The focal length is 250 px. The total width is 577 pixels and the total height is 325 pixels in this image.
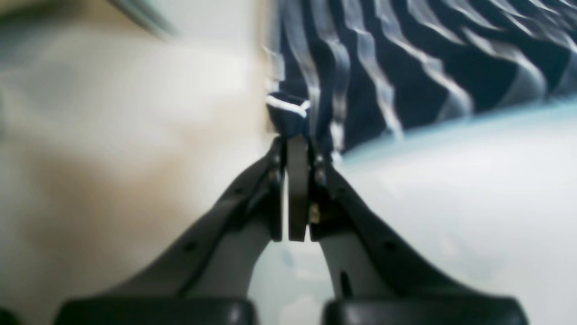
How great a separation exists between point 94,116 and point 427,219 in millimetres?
311

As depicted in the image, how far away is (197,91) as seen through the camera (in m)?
0.214

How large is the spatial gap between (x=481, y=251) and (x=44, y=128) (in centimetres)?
41.4

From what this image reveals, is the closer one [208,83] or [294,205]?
[294,205]

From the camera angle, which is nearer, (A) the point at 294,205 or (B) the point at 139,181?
(A) the point at 294,205

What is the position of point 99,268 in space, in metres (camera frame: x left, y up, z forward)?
(0.187, -0.100, 0.234)

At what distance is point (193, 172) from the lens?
0.218 meters

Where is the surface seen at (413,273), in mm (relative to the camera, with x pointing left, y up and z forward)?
(-27, -25, 55)

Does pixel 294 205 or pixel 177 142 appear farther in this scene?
pixel 177 142

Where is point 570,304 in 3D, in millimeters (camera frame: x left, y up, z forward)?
(-210, -105, 179)

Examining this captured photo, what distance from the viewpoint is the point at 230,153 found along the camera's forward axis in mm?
212

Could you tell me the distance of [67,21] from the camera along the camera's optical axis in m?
0.237

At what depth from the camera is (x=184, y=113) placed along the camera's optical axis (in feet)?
0.712

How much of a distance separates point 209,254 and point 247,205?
0.022 meters

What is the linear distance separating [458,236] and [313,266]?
11.6cm

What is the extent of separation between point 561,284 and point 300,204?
22.6cm

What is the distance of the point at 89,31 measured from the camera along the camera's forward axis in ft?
0.762

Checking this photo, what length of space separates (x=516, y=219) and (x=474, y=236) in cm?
3.2

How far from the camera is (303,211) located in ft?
0.326

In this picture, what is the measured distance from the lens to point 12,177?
0.250 m

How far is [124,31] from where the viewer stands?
0.741 ft
